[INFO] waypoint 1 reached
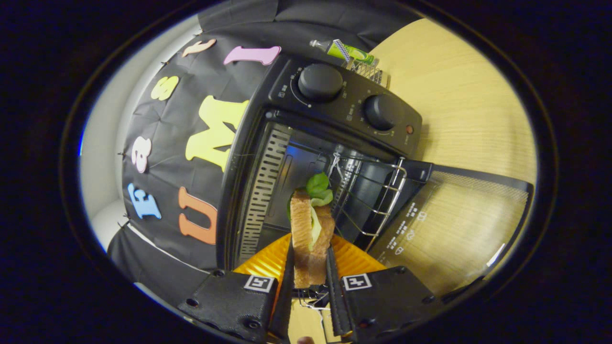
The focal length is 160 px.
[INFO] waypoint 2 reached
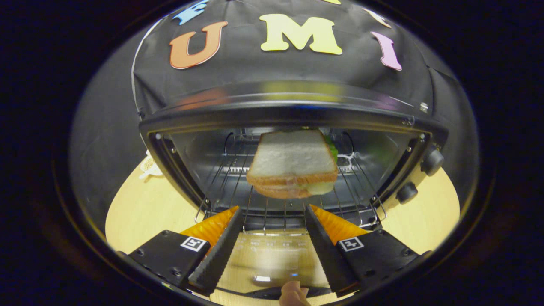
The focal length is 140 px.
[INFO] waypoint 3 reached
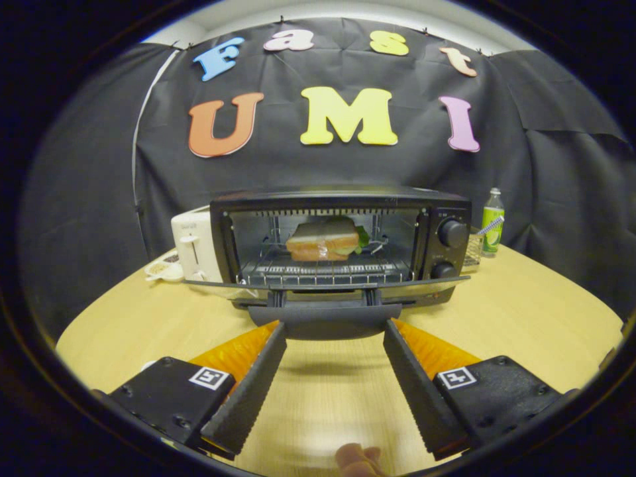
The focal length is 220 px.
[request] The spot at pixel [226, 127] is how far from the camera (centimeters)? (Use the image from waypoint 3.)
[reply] About 68.8cm from the camera.
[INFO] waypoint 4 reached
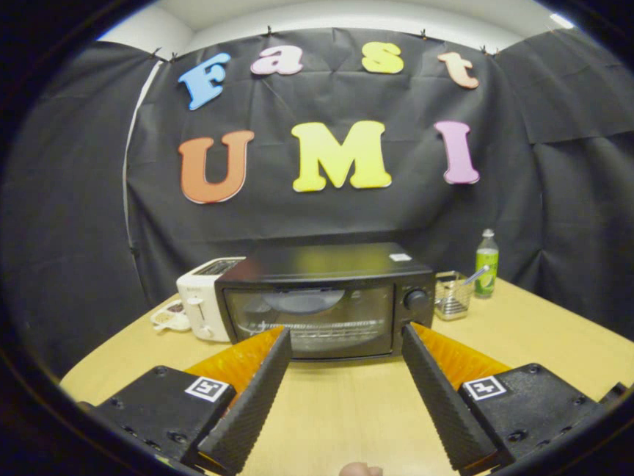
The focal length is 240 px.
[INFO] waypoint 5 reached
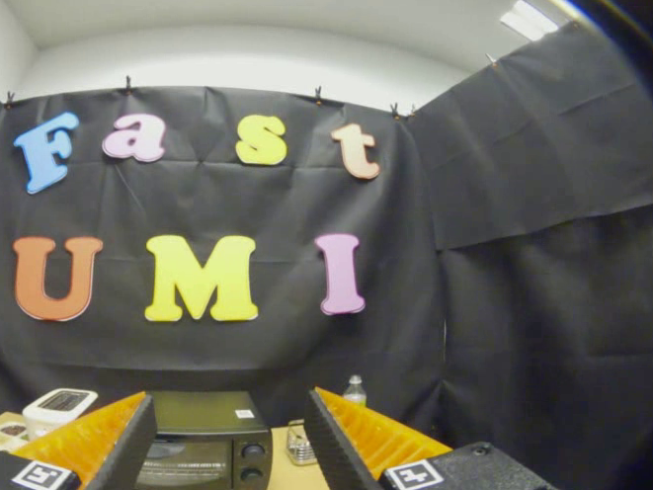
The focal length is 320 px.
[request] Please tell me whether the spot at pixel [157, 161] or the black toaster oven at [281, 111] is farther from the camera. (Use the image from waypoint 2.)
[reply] Probably the spot at pixel [157, 161].
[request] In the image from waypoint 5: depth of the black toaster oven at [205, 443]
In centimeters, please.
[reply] It's about 38.3cm away.
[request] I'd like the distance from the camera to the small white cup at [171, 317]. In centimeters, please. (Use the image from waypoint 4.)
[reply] That's 52.5cm.
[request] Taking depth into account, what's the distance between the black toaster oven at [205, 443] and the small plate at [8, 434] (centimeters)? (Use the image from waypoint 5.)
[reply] 58.9cm or so.
